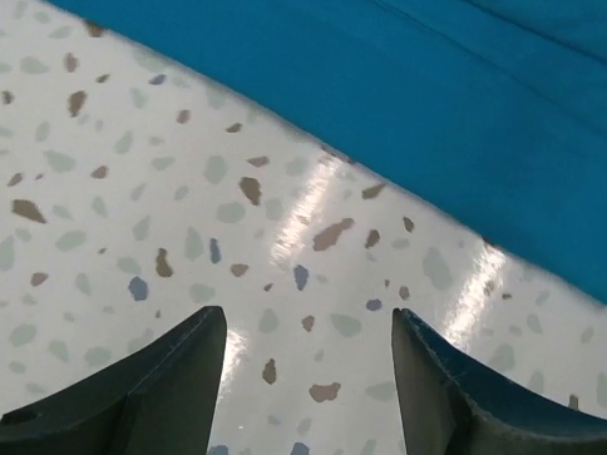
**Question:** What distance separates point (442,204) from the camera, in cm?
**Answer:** 31.1 centimetres.

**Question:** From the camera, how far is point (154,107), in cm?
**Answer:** 33.6 centimetres.

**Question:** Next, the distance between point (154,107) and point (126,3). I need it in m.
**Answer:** 0.078 metres.

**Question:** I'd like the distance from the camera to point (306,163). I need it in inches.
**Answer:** 12.7 inches.

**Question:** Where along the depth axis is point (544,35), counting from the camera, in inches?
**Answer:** 12.8 inches.

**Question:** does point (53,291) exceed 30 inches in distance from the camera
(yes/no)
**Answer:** No.

